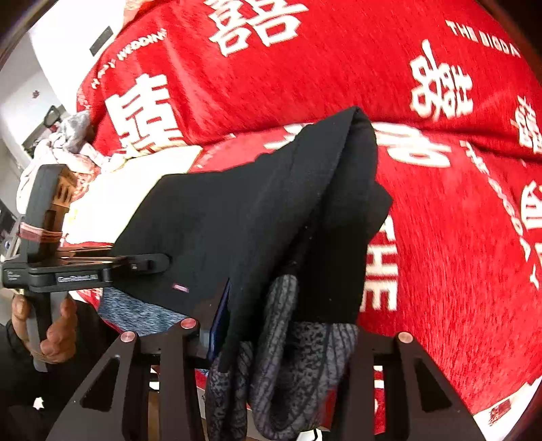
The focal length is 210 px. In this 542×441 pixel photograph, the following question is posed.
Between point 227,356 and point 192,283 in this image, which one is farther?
point 192,283

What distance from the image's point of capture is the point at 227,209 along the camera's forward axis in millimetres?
187

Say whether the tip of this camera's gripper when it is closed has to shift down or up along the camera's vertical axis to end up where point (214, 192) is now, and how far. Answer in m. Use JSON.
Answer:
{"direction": "up", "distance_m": 0.076}

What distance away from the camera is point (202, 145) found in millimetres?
542

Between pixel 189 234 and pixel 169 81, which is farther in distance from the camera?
pixel 169 81

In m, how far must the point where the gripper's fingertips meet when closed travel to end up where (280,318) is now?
0.057

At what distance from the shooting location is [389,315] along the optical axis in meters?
0.153

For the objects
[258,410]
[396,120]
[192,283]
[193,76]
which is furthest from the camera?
[193,76]

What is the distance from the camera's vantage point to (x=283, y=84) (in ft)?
1.192

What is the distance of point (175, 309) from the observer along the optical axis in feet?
0.522

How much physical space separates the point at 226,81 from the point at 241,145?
166 mm

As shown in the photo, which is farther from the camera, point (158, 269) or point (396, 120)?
point (396, 120)

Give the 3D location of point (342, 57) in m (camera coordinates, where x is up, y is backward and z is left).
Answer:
(0.336, -0.282, -0.146)

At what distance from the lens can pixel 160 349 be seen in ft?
0.218

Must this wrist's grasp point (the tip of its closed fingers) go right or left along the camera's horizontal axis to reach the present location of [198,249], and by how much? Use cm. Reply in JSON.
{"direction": "left", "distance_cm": 6.2}

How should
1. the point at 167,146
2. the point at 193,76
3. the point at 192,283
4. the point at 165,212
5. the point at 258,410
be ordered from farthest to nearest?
the point at 167,146 → the point at 193,76 → the point at 165,212 → the point at 192,283 → the point at 258,410

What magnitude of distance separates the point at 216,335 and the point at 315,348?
0.129ft

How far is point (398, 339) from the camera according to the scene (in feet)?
0.215

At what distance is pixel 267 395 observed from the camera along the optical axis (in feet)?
0.198

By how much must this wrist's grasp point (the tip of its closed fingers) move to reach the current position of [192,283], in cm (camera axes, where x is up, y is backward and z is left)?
(-0.8, -3.5, 6.4)

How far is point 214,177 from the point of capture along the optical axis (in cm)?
21.8

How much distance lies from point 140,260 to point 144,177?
44.5cm

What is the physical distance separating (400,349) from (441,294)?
140mm

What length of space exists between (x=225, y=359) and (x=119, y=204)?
547mm

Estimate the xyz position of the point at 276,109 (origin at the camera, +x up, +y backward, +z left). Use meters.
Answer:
(0.271, -0.415, -0.022)

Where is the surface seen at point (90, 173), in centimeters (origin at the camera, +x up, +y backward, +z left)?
(22.6, -58.4, 69.2)

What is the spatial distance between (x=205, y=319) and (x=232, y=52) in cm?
51.9
